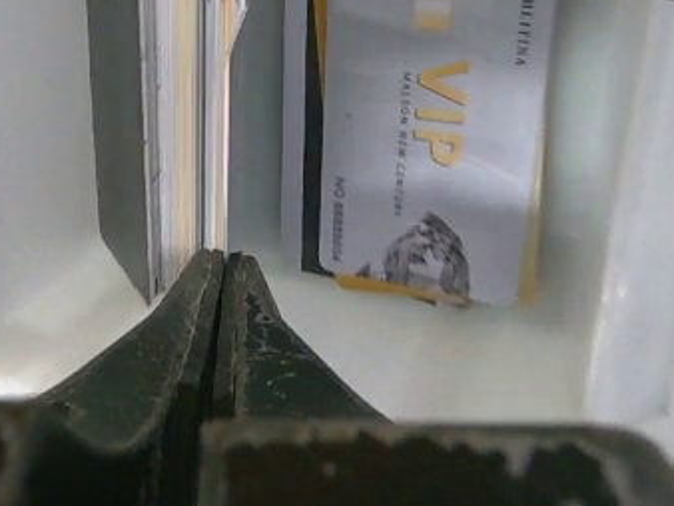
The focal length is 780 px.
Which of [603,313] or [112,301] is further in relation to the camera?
[112,301]

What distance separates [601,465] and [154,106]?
12.4 cm

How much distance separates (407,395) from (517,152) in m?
0.063

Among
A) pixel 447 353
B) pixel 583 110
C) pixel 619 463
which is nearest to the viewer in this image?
pixel 619 463

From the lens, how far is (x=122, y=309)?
21.9 centimetres

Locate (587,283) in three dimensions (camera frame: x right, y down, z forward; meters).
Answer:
(0.058, 0.007, 0.190)

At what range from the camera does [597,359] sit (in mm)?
168

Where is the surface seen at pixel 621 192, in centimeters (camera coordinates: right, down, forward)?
(5.4, -1.2, 15.3)

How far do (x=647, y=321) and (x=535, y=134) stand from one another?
0.048 m

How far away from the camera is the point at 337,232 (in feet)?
0.707

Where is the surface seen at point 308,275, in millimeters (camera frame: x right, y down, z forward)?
(-9, 6, 226)

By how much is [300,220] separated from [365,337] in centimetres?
3.7

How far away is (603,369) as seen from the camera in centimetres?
16.9

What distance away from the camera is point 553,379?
192 mm

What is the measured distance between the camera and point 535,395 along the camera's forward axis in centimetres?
19.1

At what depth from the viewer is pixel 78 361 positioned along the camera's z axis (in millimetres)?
198

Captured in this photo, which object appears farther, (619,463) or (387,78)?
(387,78)

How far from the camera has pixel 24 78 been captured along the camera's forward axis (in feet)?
0.638

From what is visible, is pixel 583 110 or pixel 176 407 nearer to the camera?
pixel 176 407

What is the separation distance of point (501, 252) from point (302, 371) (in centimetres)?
11.9

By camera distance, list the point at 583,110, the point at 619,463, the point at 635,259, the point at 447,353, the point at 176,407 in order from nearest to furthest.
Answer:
the point at 619,463 < the point at 176,407 < the point at 635,259 < the point at 583,110 < the point at 447,353

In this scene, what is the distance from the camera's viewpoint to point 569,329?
197 mm
